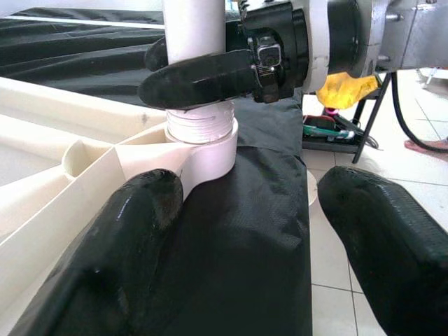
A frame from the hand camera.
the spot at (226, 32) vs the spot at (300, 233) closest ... The spot at (226, 32).
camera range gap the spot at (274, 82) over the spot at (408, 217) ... 10 centimetres.
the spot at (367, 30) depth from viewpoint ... 15 centimetres.
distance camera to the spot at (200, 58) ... 16 centimetres.
